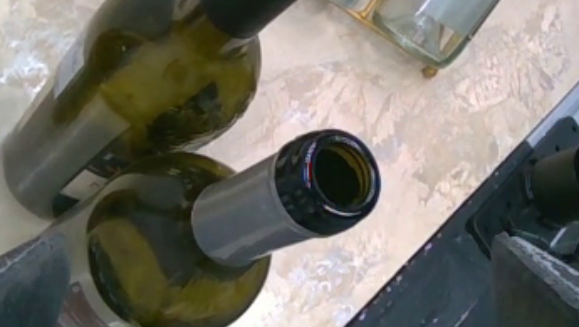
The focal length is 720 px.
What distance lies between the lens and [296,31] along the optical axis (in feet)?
1.90

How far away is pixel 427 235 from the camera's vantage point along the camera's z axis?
59.3cm

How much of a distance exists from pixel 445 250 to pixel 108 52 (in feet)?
1.28

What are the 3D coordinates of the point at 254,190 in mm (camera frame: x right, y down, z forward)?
(-10, 8, 210)

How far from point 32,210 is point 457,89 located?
39.3 cm

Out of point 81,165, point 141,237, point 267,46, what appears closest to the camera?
point 141,237

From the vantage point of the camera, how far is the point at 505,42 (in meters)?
0.71

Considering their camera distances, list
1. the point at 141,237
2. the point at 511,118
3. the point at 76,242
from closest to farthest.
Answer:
the point at 141,237
the point at 76,242
the point at 511,118

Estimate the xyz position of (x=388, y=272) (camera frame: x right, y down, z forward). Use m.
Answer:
(0.077, 0.084, 0.561)

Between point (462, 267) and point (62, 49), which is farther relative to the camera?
point (462, 267)

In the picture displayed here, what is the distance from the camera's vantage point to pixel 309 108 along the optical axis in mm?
565

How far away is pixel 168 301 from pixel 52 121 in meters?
0.12

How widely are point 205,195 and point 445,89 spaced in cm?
45.0

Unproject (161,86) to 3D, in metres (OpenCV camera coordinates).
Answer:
(-0.048, -0.030, 0.277)

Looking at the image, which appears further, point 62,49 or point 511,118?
point 511,118

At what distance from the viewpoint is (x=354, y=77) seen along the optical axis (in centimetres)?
59.8

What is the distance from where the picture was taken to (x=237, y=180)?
0.735 feet

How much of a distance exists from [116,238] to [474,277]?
40.5cm

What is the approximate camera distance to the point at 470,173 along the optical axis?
2.090 feet

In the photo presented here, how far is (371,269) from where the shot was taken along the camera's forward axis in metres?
0.55

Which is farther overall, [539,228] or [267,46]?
[539,228]

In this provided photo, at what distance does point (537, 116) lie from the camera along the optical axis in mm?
708

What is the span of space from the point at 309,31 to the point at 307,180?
0.41 metres
